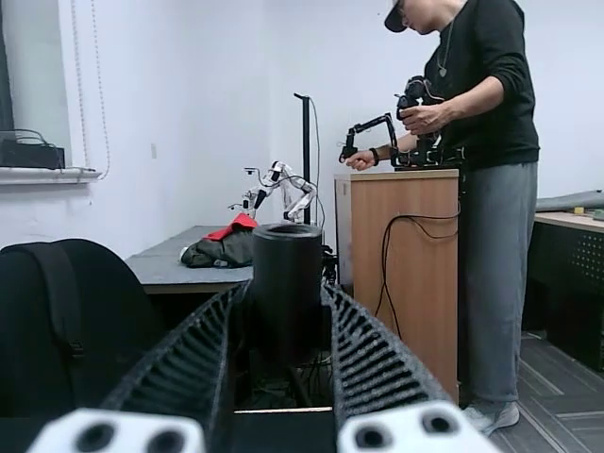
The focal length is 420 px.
Need depth of the point at x=532, y=41 from the camera. Report lengths in cm. about 210cm
how much further is the point at x=390, y=154 than the black sleeve seen at x=286, y=263 from the cam
Report lengths in cm. about 143cm
Of the point at x=225, y=27 and the point at x=172, y=211, which is a longer way from the camera? the point at x=225, y=27
